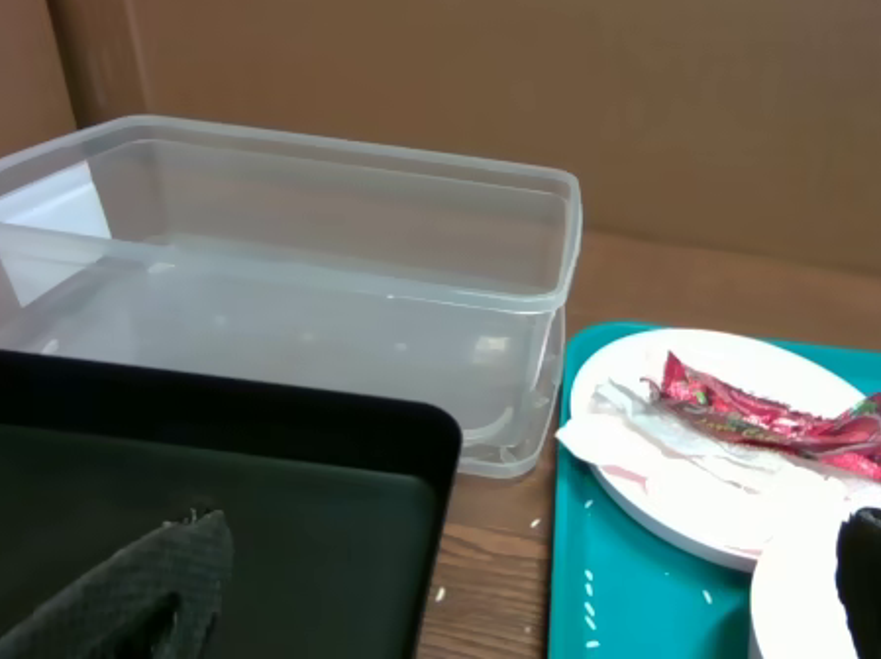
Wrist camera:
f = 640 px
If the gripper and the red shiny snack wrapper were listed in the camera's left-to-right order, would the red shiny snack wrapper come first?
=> No
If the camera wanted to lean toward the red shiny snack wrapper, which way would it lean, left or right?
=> Right
